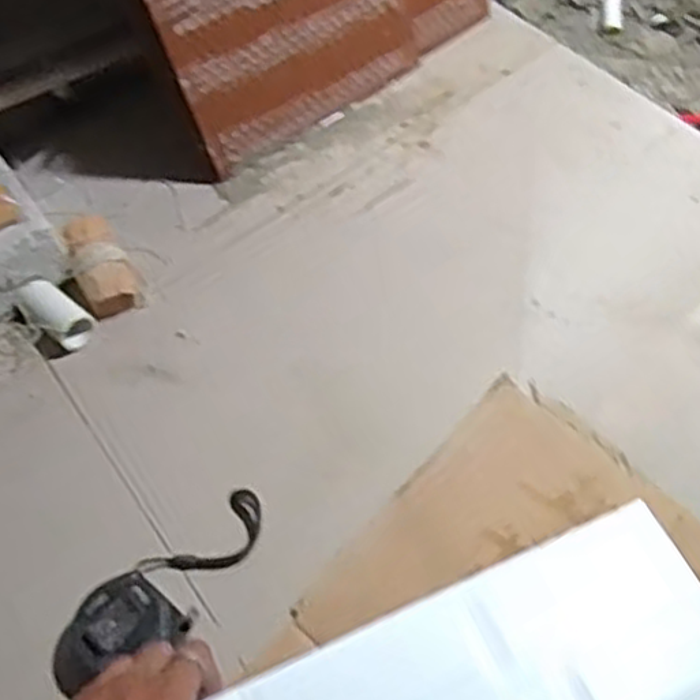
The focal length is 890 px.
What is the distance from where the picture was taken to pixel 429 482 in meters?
0.669

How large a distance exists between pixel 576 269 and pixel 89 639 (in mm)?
465

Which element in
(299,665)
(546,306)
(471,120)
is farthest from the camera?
(471,120)

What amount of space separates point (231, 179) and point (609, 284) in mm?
378

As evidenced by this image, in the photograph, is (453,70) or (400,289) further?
(453,70)

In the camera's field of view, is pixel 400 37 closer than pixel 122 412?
No

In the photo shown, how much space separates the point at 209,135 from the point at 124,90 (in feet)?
0.534

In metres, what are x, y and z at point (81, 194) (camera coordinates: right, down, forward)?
(-0.266, -0.159, 0.889)

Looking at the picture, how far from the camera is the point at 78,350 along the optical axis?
78.2 centimetres

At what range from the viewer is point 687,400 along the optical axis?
2.222ft

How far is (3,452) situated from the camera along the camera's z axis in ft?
2.502

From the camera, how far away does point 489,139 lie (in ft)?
2.802

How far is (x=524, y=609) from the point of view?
23.18 inches

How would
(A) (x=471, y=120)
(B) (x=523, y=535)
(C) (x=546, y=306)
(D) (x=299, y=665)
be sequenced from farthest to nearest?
(A) (x=471, y=120)
(C) (x=546, y=306)
(B) (x=523, y=535)
(D) (x=299, y=665)

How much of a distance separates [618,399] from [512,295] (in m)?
0.126

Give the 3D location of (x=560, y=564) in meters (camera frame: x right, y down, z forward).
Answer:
(0.139, 0.137, 0.601)

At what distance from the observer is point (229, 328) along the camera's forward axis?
0.786 m

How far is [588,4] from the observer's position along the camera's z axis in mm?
1033

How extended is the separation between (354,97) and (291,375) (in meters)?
0.320

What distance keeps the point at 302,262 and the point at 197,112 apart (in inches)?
6.82

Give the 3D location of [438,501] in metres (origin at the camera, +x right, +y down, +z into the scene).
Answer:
(0.065, 0.105, 0.658)

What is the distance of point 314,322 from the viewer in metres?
0.778
